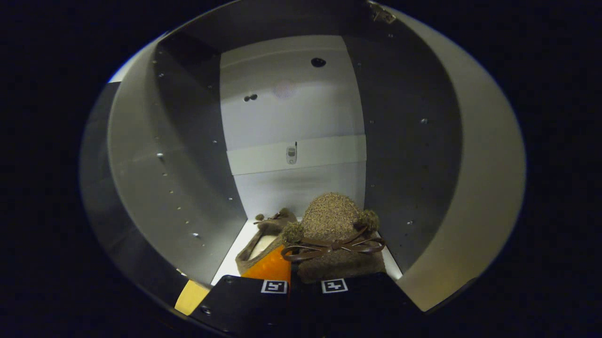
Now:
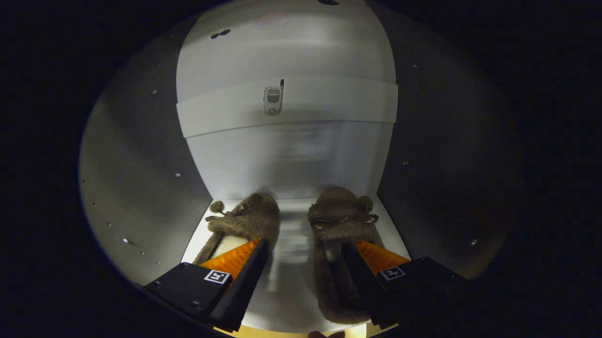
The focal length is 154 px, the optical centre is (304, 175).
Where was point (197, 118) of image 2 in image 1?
[242, 162]
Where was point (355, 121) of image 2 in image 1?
[340, 163]
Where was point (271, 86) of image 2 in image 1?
[290, 146]
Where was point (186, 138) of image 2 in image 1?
[233, 175]
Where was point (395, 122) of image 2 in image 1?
[366, 160]
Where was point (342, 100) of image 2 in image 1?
[331, 152]
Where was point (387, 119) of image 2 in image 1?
[361, 159]
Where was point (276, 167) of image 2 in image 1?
[295, 194]
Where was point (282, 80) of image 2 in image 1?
[296, 142]
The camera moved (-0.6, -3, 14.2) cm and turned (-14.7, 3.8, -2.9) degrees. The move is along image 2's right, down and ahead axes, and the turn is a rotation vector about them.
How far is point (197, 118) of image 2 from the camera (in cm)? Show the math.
Match in image 1: (242, 162)
Lens distortion: too large to triangulate
Depth ≈ 17.5 cm
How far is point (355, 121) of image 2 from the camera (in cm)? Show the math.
Match in image 1: (340, 163)
Lens distortion: too large to triangulate
Depth ≈ 19.1 cm
